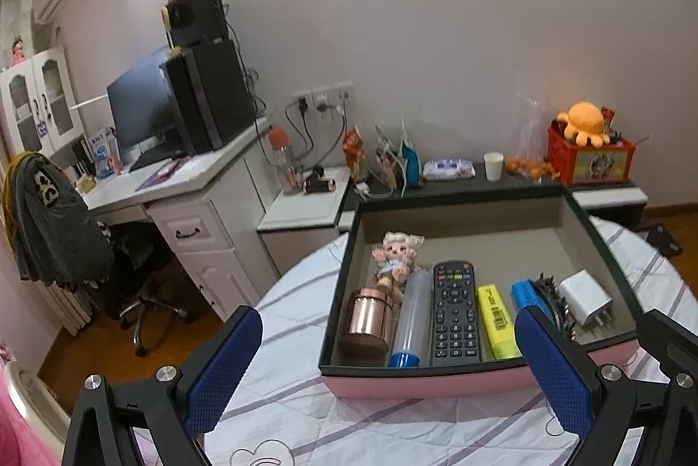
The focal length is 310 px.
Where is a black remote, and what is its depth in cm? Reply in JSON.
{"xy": [455, 315], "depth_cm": 27.7}
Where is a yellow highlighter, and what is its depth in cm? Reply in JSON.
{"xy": [497, 315], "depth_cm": 26.7}
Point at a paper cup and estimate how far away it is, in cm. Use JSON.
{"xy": [494, 166], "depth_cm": 106.6}
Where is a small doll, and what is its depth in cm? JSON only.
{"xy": [396, 255], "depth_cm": 32.1}
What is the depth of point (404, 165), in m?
1.096
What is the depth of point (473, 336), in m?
0.251
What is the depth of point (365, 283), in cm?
35.0
